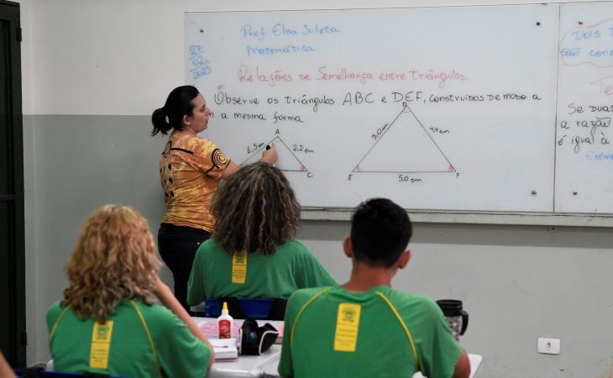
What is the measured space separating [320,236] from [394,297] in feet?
8.36

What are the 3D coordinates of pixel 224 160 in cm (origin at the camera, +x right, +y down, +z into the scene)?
(-45, -16, 432)

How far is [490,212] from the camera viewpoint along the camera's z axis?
4.34m

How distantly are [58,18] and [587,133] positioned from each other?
3.23m

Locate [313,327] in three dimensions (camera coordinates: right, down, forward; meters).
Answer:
(0.02, 0.37, 2.12)

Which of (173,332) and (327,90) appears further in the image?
(327,90)

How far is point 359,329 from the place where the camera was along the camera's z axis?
2.07 m

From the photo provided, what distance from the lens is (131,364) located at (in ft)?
7.23

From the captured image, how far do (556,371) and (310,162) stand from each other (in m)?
1.81

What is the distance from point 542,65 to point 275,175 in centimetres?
183

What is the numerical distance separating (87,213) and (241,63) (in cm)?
139

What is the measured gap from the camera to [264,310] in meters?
3.05

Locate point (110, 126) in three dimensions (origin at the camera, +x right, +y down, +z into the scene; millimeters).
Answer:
(-1215, -388, 4883)

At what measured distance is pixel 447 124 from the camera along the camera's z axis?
14.3ft

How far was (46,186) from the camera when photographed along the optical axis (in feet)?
16.5

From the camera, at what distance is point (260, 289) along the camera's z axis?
121 inches

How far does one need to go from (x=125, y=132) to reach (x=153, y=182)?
357 mm

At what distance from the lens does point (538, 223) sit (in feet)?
14.0

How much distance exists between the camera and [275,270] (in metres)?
3.08

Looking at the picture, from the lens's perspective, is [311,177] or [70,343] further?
[311,177]

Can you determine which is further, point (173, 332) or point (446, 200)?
point (446, 200)
